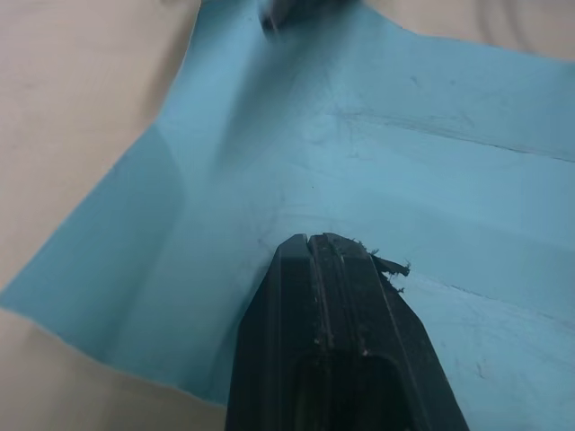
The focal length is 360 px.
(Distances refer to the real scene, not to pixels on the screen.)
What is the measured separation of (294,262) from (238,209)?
0.122 feet

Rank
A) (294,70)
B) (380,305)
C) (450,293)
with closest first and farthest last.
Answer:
(380,305), (450,293), (294,70)

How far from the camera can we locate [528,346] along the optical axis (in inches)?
3.39

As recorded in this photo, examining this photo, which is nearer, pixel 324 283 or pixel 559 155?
pixel 324 283

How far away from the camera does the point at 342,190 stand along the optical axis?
0.109 metres

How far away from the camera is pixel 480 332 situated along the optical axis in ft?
0.289

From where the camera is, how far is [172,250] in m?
0.094

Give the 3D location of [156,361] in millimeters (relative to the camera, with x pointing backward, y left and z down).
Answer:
(-77, 29, 32)

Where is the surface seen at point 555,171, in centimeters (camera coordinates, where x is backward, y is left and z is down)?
(-11.2, -8.6, -1.4)

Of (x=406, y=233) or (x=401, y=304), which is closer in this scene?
(x=401, y=304)

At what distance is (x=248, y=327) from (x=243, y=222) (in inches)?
1.59

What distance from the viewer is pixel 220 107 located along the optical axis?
0.116m

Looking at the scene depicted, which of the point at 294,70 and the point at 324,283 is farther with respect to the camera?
the point at 294,70

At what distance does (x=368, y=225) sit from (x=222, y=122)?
57mm

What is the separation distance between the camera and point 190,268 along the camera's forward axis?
0.300 ft

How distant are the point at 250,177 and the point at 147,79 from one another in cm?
6.8

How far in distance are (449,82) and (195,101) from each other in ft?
0.303

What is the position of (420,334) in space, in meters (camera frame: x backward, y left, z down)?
(-0.064, -0.024, 0.022)

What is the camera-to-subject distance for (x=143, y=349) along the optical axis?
78mm

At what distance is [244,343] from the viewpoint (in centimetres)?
6.4

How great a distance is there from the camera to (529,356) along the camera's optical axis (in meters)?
0.085

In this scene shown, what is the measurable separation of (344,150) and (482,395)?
7.7 cm

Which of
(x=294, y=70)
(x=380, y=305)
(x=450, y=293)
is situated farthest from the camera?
(x=294, y=70)
